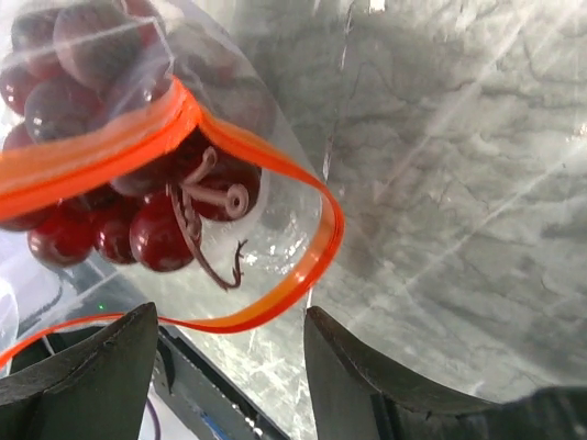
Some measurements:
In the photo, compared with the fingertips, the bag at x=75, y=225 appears higher.
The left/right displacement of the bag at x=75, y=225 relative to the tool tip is 5.1 centimetres to the left.
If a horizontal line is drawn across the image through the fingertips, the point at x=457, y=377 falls below it.
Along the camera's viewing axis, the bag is 14.3 centimetres out.
